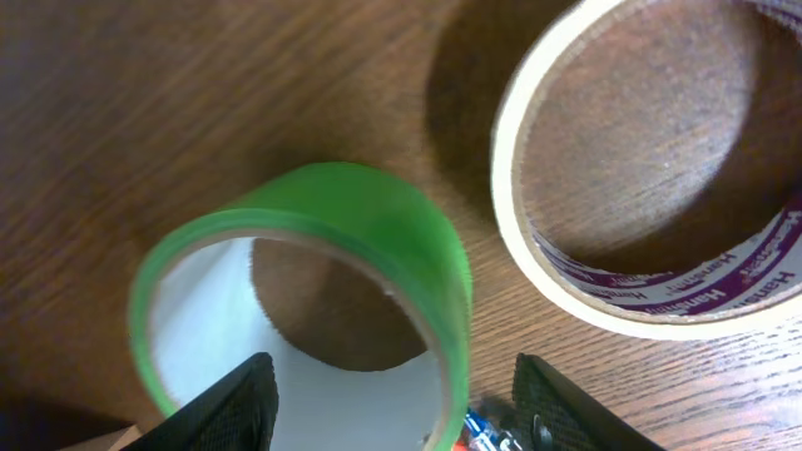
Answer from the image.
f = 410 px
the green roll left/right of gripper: left
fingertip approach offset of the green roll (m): 0.016
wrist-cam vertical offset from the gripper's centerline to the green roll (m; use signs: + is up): +0.035
